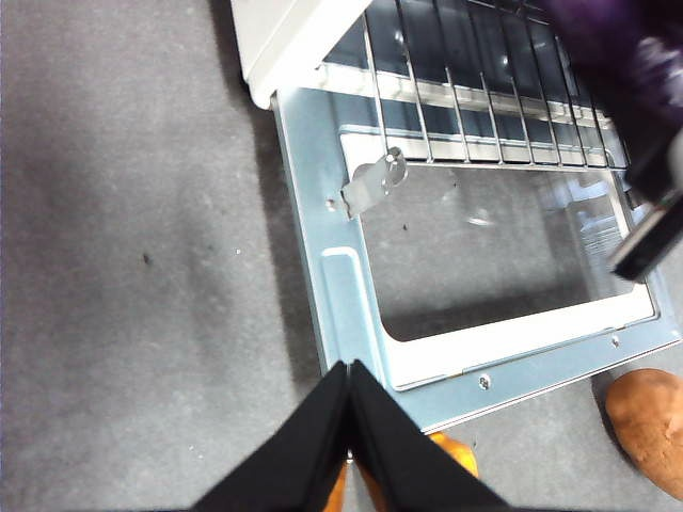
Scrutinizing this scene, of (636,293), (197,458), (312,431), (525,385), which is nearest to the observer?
(312,431)

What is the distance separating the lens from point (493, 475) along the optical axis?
0.286 metres

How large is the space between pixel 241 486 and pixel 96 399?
0.474 feet

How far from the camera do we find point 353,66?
24.0cm

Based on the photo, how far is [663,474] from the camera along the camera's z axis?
32.5 cm

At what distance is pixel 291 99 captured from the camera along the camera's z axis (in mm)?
226

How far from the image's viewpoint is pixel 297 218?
211 mm

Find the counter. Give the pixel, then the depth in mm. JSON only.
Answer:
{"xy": [129, 268], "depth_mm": 208}

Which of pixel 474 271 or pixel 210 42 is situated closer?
pixel 210 42

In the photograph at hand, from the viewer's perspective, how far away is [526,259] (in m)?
0.349

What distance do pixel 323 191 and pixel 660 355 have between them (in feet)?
1.150

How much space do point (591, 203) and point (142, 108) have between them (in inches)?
13.94

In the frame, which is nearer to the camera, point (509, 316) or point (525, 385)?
point (525, 385)

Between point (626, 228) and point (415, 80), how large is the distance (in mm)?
264

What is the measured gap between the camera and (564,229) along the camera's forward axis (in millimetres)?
382

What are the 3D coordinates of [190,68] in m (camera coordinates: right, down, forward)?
(-0.081, -0.096, 0.248)

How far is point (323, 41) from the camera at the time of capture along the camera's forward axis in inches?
7.73

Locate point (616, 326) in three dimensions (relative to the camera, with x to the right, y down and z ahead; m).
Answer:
(0.174, 0.046, 0.319)
